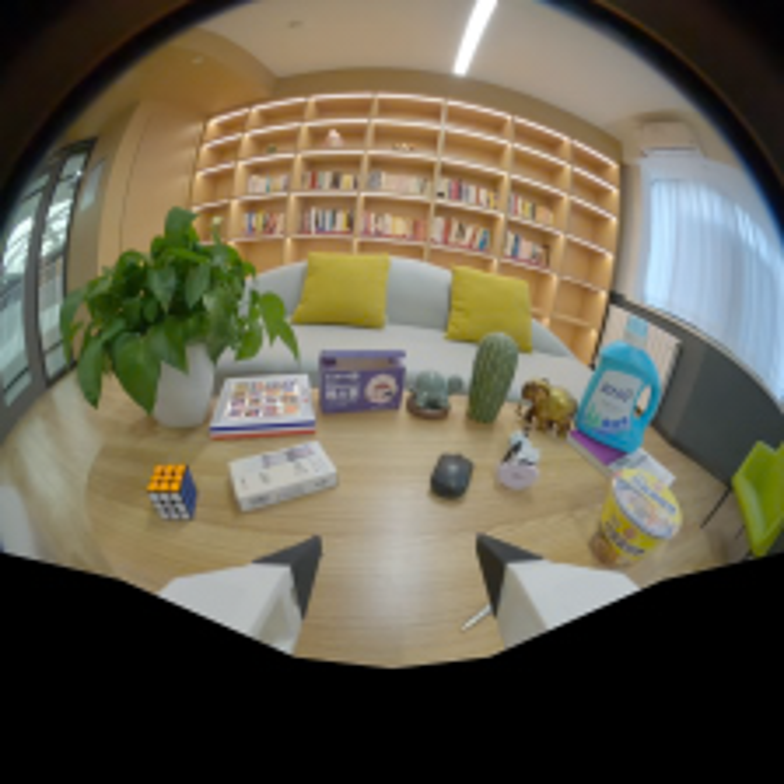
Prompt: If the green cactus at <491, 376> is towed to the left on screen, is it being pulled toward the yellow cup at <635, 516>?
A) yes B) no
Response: B) no

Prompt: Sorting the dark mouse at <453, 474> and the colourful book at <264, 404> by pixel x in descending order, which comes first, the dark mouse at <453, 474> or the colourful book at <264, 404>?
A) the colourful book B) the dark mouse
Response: B) the dark mouse

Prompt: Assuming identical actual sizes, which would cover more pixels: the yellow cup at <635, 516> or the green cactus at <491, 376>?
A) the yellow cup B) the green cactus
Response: A) the yellow cup

